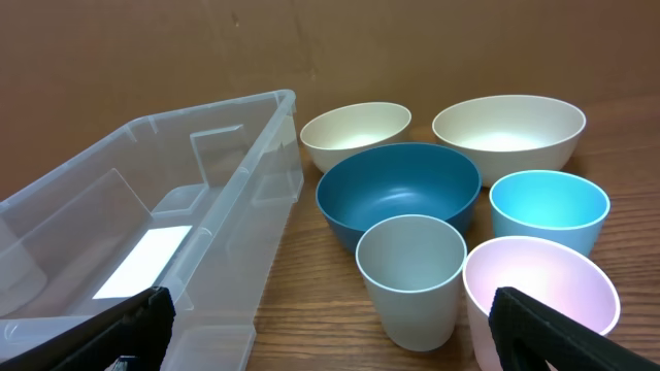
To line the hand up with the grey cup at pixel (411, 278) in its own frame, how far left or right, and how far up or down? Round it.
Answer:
Right 7 cm, down 12 cm.
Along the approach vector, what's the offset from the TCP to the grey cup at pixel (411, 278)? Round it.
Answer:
15 cm.
